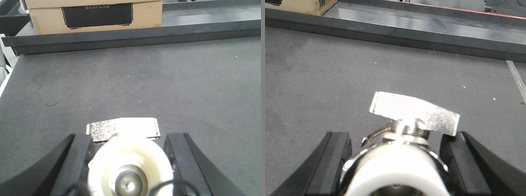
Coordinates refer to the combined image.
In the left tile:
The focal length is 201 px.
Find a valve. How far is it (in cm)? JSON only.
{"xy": [122, 128], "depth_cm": 15.3}
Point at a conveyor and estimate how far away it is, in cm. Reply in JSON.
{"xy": [162, 82], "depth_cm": 67.5}
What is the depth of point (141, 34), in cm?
76.6
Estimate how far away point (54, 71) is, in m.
0.733
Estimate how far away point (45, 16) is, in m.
0.714
